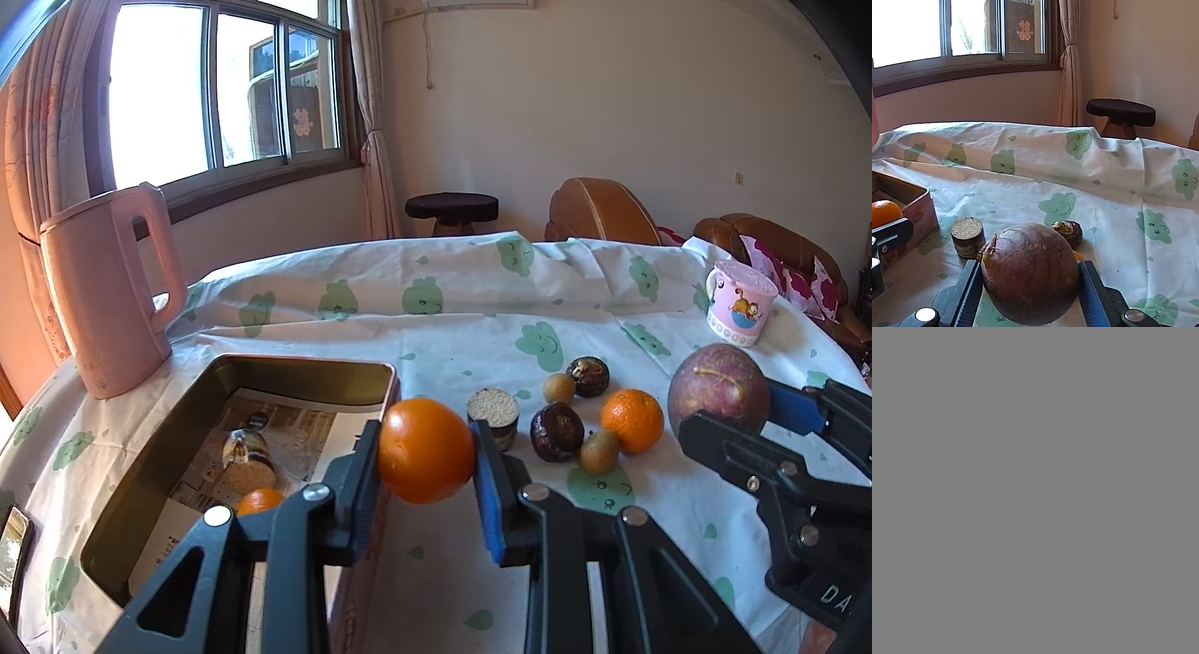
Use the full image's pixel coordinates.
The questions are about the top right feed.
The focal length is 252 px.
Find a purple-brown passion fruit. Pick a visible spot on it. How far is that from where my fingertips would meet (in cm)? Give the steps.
Where the fingertips would meet: at (1029, 269), depth ≈ 12.9 cm
Purple-brown passion fruit: at (1031, 273), depth ≈ 9.7 cm
Forward = object depth - fingertip depth = 9.7 - 12.9 = -3.2 cm
Right of the fingertips ≈ 0.0 cm
Down from the fingertips ≈ -0.8 cm
Straight-line distance = √(forward² + right² + down²) = √((-3.2)² + 0.0² + (-0.8)²) = 3.3 cm
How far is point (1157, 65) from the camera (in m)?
1.843
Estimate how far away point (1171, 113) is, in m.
1.970
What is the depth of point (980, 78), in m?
1.504
